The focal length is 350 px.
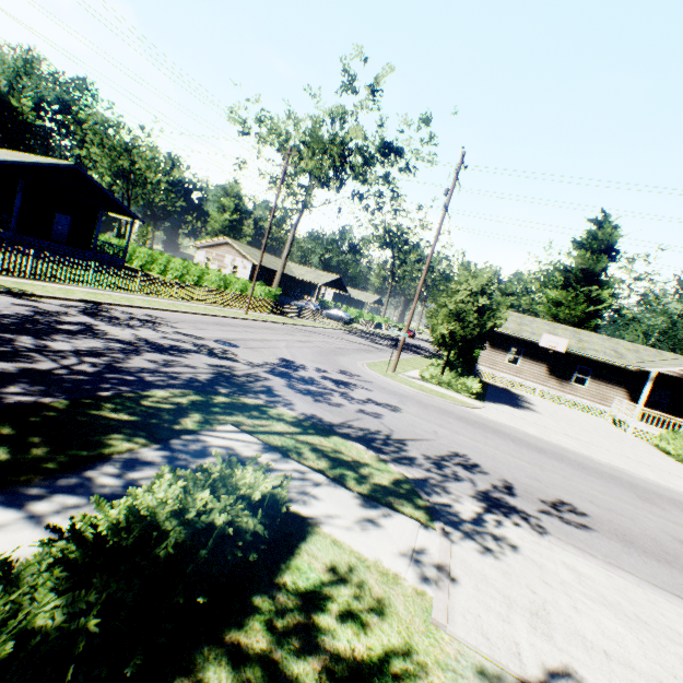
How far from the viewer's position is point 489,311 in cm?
1749

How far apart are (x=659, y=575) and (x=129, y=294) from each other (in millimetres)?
22136

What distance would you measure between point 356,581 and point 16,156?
3337 cm

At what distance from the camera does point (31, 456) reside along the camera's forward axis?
14.2 ft

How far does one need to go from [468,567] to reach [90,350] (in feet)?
31.4

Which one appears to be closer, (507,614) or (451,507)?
(507,614)

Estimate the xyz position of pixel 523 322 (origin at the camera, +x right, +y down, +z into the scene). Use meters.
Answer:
(16.45, -1.66, 31.61)

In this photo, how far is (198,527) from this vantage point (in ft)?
10.4

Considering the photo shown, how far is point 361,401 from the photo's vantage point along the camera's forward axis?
38.7ft

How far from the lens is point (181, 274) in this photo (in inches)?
1389

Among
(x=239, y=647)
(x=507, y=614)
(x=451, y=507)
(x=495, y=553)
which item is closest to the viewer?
(x=239, y=647)

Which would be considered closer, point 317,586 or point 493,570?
point 317,586

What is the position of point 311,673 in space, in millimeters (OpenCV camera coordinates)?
(-249, 2805, 2944)

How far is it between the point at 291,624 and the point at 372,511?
2279mm

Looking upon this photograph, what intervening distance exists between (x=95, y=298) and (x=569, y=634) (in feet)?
58.6

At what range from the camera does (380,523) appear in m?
5.15

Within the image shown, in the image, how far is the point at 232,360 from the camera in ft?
39.5

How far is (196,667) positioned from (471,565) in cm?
372

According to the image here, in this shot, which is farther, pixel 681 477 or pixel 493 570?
pixel 681 477

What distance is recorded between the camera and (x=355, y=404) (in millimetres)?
11225

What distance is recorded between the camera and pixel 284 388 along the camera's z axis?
418 inches

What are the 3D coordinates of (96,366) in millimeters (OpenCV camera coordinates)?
(-5617, 581, 7996)

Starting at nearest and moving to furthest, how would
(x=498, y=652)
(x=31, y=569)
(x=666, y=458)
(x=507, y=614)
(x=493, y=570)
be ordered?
(x=31, y=569) < (x=498, y=652) < (x=507, y=614) < (x=493, y=570) < (x=666, y=458)
